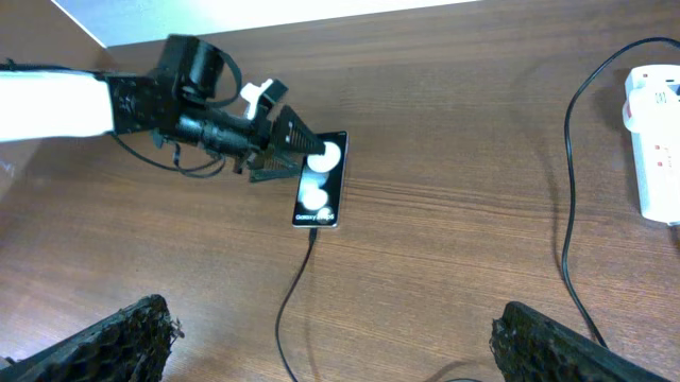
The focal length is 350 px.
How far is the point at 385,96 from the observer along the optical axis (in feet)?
1.913

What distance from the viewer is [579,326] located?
0.359 m

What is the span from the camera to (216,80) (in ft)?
1.412

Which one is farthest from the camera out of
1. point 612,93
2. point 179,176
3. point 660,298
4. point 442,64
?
point 179,176

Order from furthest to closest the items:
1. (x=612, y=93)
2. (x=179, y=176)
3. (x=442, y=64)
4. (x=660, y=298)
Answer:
(x=179, y=176)
(x=442, y=64)
(x=612, y=93)
(x=660, y=298)

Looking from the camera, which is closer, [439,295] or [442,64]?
[439,295]

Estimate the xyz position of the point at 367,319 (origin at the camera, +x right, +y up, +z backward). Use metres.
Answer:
(0.037, -0.161, -0.424)

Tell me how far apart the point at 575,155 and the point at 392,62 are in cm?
32.7

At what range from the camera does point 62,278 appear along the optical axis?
2.009 ft

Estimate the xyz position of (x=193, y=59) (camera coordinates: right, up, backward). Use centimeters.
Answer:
(-16.8, 15.3, -40.3)

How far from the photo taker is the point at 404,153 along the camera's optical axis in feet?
1.702

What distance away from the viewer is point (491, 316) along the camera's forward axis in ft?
1.270

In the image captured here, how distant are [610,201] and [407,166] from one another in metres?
0.248

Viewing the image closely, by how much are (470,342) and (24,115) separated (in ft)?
1.576

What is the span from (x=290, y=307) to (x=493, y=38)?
0.533 m

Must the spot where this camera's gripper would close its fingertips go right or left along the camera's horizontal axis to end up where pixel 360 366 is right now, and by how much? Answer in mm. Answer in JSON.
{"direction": "right", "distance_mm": 28}

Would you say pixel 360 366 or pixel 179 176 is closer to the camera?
pixel 360 366

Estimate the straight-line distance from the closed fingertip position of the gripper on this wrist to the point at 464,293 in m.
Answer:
0.357

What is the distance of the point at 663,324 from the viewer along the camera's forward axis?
34.1 cm

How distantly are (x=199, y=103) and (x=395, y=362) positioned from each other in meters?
0.387

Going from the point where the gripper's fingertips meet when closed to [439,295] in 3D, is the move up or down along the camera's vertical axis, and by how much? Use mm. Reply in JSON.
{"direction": "down", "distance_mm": 92}

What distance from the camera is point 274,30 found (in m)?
0.772

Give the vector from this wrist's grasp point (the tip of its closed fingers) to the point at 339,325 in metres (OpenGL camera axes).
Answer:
(0.003, -0.135, -0.336)

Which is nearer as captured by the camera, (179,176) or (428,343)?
(428,343)

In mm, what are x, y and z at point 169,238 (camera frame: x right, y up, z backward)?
(-283, -82, -580)

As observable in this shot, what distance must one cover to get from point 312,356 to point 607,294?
0.337 metres

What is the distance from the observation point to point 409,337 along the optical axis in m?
0.401
